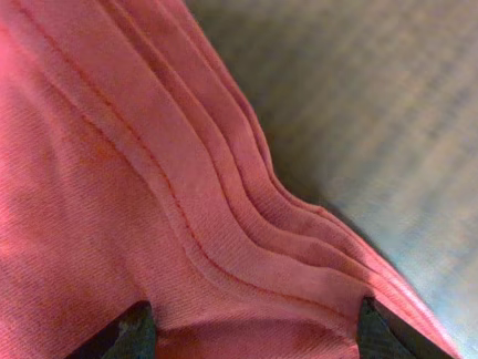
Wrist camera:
The off-center distance of the fabric at (x=97, y=199) from the gripper centerline is 0.040 metres to the left.
In the wrist camera frame, the gripper points at the fabric at (x=97, y=199) by going up.
Ignoring sideways offset, the fabric at (x=97, y=199) is ahead of the fingertips along the approach axis by 0.011 metres.
